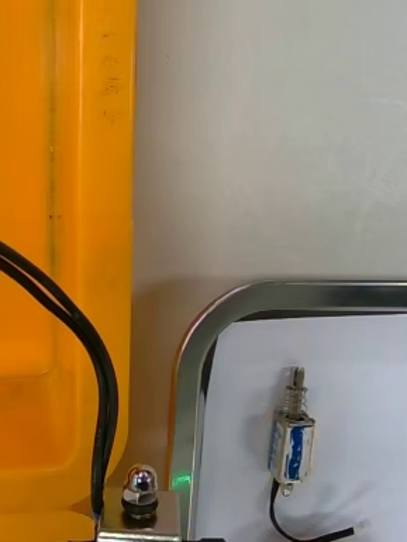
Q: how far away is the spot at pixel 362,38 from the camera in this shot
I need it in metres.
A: about 0.239 metres
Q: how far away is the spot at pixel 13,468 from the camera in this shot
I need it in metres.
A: about 0.164 metres
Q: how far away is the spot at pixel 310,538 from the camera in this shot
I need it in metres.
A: about 0.283 metres
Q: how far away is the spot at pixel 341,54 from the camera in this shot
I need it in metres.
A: about 0.238 metres
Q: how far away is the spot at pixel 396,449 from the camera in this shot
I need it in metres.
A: about 0.285 metres
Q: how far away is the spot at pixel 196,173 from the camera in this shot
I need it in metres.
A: about 0.230 metres
